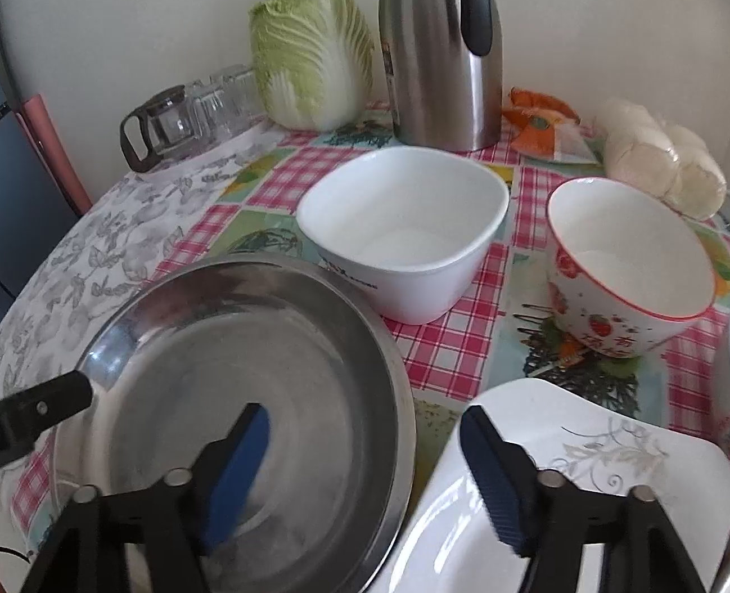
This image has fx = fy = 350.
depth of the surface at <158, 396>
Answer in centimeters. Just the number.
19.3
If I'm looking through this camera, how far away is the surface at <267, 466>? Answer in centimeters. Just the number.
15.9
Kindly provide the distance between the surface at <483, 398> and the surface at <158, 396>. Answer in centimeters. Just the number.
19.7
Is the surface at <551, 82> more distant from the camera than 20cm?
yes
